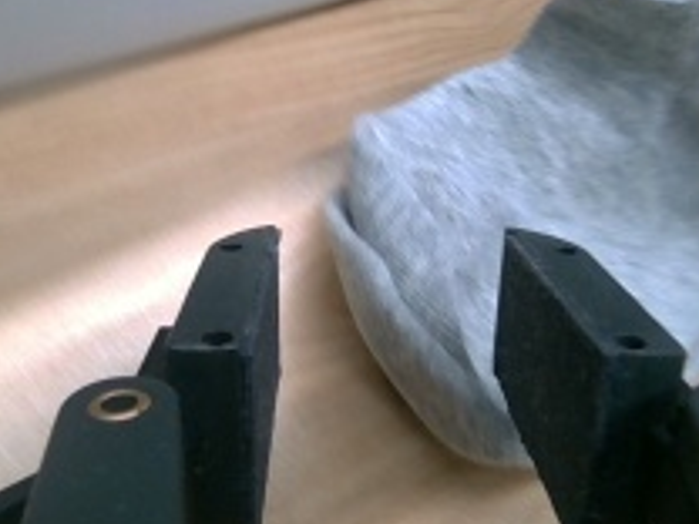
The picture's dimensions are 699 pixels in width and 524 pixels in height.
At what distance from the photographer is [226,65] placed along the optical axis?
0.167 metres

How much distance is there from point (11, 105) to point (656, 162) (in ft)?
0.448

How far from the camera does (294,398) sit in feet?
0.406

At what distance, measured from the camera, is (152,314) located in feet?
0.408

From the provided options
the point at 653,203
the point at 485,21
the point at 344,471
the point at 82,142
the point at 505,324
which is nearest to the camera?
the point at 505,324

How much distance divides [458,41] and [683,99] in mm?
65

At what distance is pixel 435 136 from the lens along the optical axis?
6.16 inches

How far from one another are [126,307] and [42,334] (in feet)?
0.047

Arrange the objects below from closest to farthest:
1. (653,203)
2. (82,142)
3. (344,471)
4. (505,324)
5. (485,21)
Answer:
(505,324), (344,471), (82,142), (653,203), (485,21)

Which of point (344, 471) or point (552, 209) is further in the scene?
point (552, 209)

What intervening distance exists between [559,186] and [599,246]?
1.6 cm

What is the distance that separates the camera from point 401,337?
0.112 m

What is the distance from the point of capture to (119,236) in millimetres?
131

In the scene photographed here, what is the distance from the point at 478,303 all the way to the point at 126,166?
72 mm

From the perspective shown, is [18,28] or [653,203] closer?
[18,28]

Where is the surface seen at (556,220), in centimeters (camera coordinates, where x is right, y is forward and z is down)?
(4.3, 15.5, -0.9)

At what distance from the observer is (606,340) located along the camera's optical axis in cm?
7.3

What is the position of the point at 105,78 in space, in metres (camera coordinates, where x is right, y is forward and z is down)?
(-0.052, 0.152, -0.039)

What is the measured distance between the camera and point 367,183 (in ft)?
0.446

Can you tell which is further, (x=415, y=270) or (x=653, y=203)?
(x=653, y=203)

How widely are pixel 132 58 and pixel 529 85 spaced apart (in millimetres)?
90

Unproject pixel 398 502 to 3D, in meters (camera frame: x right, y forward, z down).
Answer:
(0.008, 0.119, 0.039)

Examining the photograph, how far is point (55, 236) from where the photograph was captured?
12.7cm
